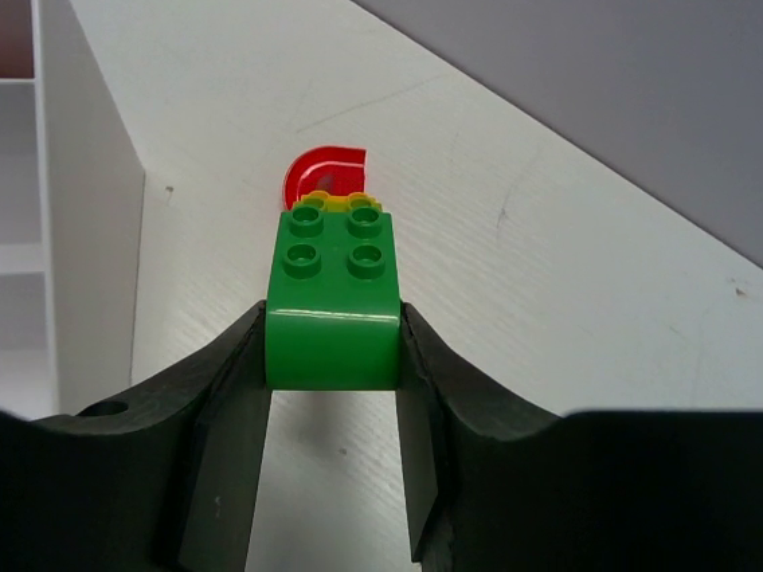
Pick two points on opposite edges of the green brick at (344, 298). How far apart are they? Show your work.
Physical size ≈ 3.2 cm
Edge pixels: (267, 298), (399, 298)
Size in pixels = 399 - 267 = 132 px
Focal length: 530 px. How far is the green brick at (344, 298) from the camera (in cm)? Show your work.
Distance from the camera = focal length · physical size / size in pixels = 530 · 3.2 / 132 = 12.8 cm
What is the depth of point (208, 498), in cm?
7.8
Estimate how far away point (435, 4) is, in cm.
29.6
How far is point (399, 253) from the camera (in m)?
0.267
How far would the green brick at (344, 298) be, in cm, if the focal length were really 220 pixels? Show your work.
Distance from the camera = focal length · physical size / size in pixels = 220 · 3.2 / 132 = 5.3 cm
